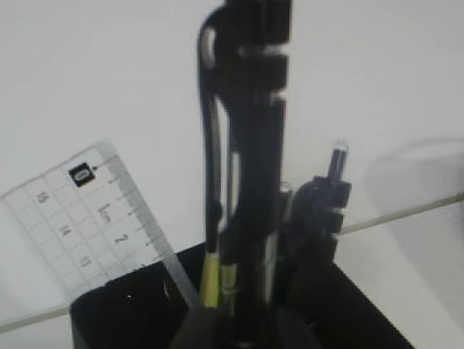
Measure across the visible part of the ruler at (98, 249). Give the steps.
Physical span ≈ 2.9 cm
Endpoints: (53, 276), (154, 218)
Span in the image = √((154 - 53)² + (276 - 218)²) = 116 px
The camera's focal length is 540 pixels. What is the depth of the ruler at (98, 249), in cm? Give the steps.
Distance from the camera = focal length × physical span / span in the image = 540 × 2.9 / 116 = 13.5 cm
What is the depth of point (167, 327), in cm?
13.8
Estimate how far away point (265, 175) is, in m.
0.095
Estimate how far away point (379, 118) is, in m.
0.405
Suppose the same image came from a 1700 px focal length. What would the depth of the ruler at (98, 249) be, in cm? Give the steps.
Distance from the camera = focal length × physical span / span in the image = 1700 × 2.9 / 116 = 42.5 cm
